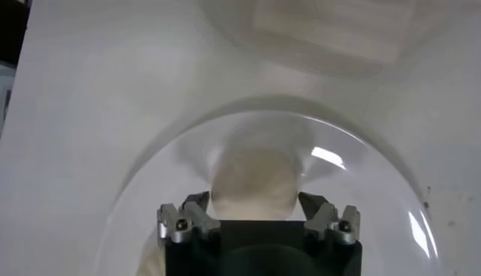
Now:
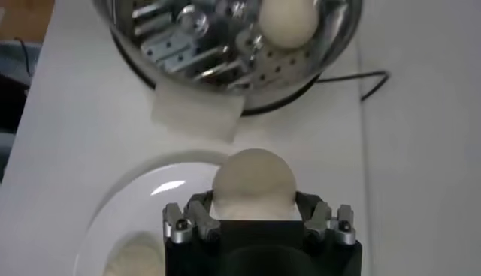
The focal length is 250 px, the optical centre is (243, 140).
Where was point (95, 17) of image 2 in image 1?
out of view
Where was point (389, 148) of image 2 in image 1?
out of view
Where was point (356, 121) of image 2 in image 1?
out of view
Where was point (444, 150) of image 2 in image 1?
out of view
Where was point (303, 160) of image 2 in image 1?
[457, 117]
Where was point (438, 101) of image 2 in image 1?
out of view
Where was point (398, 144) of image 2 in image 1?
out of view
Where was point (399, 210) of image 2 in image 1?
out of view
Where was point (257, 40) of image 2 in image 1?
out of view
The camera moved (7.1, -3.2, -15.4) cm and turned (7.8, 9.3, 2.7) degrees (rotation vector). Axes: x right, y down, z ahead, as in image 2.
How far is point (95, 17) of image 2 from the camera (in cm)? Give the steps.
In image 1: out of view, so can't triangulate
Depth ≈ 45.3 cm
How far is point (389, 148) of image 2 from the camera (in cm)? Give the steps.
In image 1: out of view, so can't triangulate
Depth ≈ 46.2 cm
